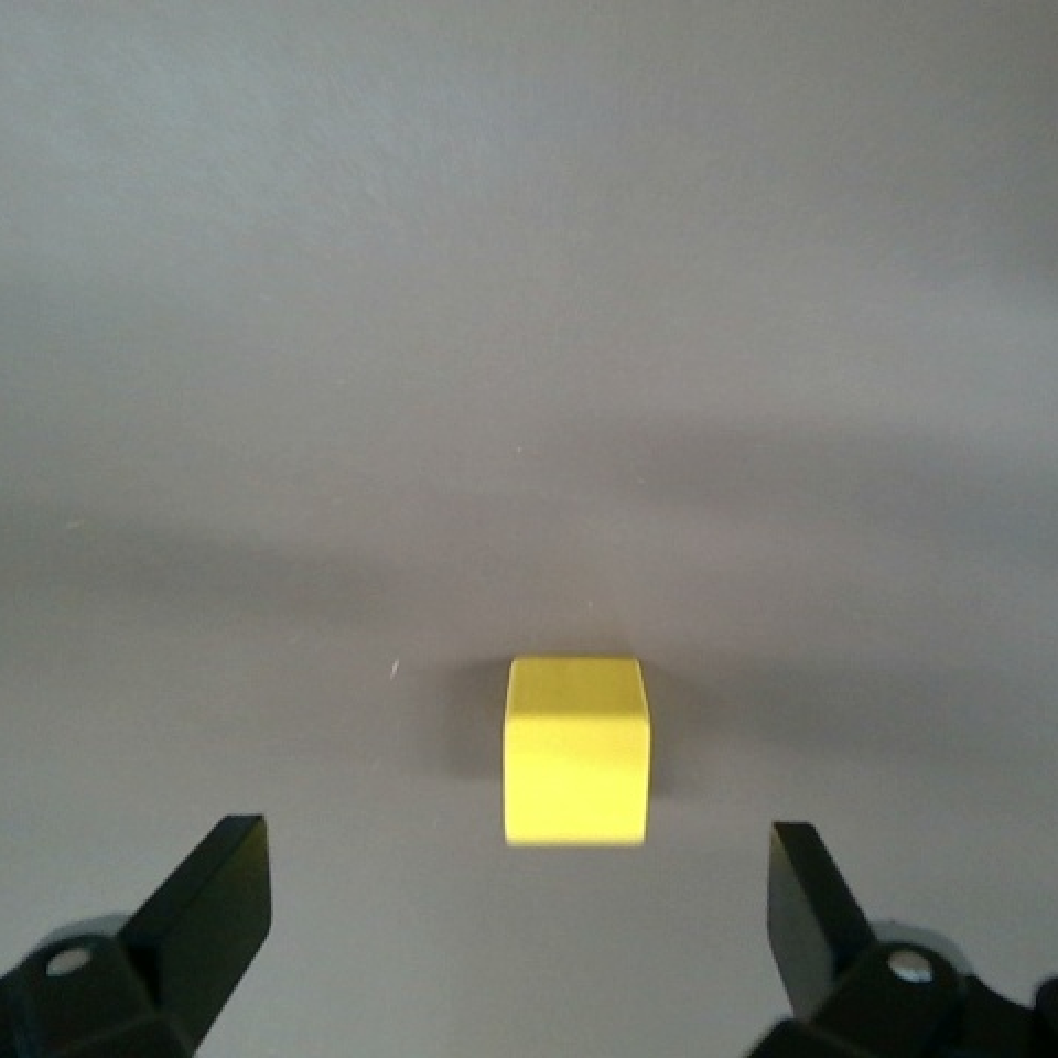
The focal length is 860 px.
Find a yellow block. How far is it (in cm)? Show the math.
Location: (574, 717)
Endpoints: (577, 657), (577, 843)
Size in pixels = 843 - 657 = 186 px
Physical size ≈ 6.7 cm
Distance from the camera = focal length · physical size / size in pixels = 860 · 6.7 / 186 = 31.0 cm
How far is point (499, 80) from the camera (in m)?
0.274
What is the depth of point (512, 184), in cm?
28.3
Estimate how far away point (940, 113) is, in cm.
27.7
